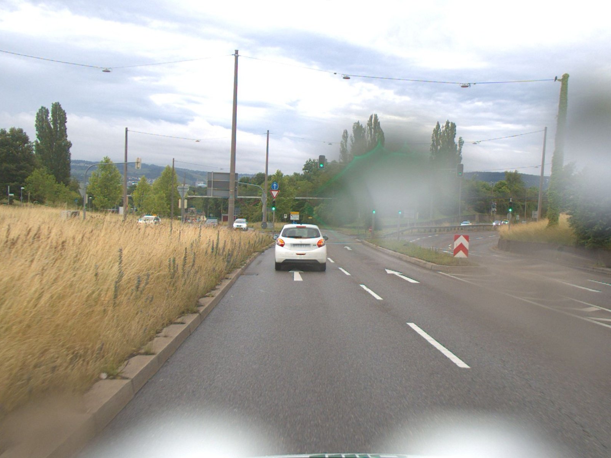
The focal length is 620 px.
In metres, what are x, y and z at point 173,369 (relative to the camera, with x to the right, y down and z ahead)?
(-1.37, 1.40, 6.49)

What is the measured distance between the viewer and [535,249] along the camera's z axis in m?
38.6

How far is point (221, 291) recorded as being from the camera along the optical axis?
12.4m

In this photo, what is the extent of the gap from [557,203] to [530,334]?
29904 millimetres

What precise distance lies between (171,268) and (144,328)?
4470 mm

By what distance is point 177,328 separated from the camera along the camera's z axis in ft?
26.3

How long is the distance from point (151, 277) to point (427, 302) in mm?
5780

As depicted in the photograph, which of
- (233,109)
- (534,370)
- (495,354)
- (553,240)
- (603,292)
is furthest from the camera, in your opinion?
(233,109)

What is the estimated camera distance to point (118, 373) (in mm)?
5450

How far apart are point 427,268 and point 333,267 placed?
129 inches

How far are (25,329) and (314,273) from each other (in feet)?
41.6

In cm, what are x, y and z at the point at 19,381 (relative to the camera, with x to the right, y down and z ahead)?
(-196, 99, 431)

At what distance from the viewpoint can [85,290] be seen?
7.46 meters

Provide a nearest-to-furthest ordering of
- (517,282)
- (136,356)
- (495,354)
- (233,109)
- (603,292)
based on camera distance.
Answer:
1. (136,356)
2. (495,354)
3. (603,292)
4. (517,282)
5. (233,109)

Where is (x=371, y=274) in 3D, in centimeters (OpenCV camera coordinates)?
(199, 129, 1851)

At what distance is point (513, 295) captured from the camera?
44.9 feet

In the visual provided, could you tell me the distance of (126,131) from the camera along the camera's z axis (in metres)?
71.5

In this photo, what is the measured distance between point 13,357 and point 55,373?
31 cm

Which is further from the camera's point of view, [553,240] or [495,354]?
[553,240]

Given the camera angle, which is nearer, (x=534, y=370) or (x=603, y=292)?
(x=534, y=370)

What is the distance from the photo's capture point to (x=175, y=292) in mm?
9042

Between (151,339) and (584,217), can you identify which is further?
(584,217)

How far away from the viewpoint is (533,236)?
1594 inches
